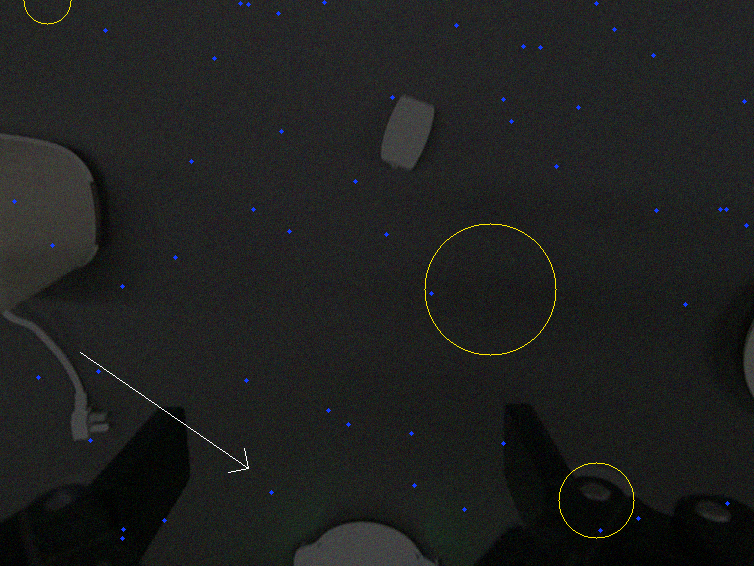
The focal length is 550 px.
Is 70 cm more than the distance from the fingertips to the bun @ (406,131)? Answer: yes
